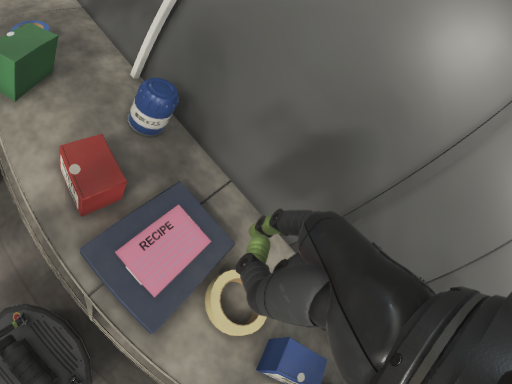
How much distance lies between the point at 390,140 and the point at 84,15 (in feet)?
2.739

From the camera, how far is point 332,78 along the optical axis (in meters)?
0.313

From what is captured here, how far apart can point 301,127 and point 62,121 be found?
0.404 meters

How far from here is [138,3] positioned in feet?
1.272

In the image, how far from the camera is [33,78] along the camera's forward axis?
0.895ft

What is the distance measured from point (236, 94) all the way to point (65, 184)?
1.022 feet

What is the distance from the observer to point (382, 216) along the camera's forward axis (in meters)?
0.371

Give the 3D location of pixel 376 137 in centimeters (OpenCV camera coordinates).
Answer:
(17.7, -8.0, 32.2)

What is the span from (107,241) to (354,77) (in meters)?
0.399

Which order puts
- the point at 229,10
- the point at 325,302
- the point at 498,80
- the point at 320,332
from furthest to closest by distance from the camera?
the point at 320,332 > the point at 229,10 > the point at 498,80 > the point at 325,302

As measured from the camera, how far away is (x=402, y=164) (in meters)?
0.319

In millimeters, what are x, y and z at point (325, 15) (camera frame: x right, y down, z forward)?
(98, -249, 271)

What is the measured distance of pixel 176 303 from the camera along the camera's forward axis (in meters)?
0.284

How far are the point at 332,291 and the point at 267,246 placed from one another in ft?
0.298

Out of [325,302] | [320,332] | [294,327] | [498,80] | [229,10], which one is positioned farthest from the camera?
[320,332]

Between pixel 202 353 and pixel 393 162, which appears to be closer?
pixel 202 353

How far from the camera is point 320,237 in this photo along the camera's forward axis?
114 millimetres

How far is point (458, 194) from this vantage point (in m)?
0.287

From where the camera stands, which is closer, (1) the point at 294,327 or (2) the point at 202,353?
(2) the point at 202,353

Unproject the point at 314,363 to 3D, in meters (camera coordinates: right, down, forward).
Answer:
(0.093, 0.274, 0.315)

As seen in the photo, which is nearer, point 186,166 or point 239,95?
point 239,95

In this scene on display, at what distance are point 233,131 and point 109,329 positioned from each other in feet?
1.883

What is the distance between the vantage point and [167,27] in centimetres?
39.0
